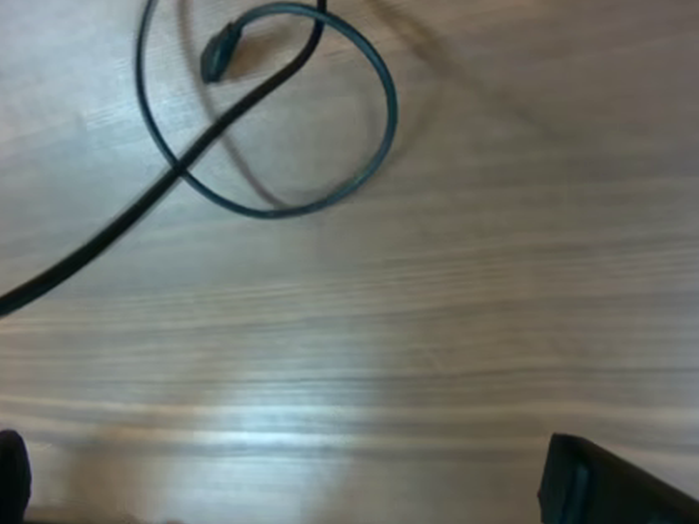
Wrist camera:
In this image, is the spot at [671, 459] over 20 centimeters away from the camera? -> Yes
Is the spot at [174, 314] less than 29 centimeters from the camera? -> No
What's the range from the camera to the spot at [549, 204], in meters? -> 0.312 meters
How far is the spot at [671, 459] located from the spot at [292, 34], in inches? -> 13.2 inches
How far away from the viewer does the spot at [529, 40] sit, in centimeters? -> 29.1 centimeters
